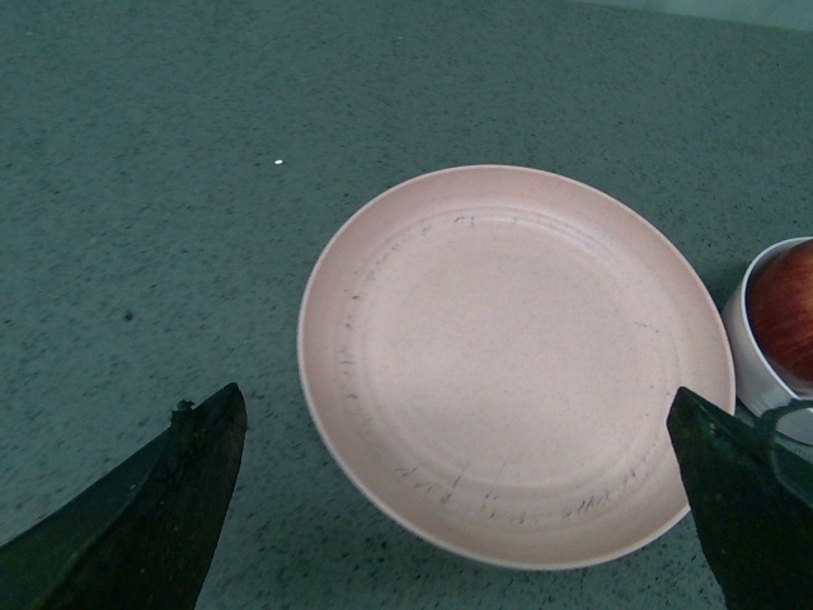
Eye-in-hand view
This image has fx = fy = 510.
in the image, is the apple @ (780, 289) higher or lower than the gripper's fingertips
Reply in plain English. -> The apple @ (780, 289) is higher in the image.
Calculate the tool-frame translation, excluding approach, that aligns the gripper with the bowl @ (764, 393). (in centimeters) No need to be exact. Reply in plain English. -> In the gripper frame, pointing the fingers straight at the bowl @ (764, 393) calls for a shift of 17 cm to the right and 10 cm down.
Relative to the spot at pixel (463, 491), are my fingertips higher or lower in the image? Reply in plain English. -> The fingertips are higher in the image.
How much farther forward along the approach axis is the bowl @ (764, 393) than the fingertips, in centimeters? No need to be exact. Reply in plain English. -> The forward offset of the bowl @ (764, 393) from the gripper's fingertips along the approach axis is 12 cm.
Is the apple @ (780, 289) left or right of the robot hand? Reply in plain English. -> To center on the apple @ (780, 289), the arm must translate right.
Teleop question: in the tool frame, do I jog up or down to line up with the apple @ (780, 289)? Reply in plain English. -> To aim directly at the apple @ (780, 289), the end effector must shift, in its own frame, down.
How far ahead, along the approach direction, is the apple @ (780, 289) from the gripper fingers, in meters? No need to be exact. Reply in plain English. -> Depth-wise, along the approach, the apple @ (780, 289) lies in front of the fingers by 0.15 m.
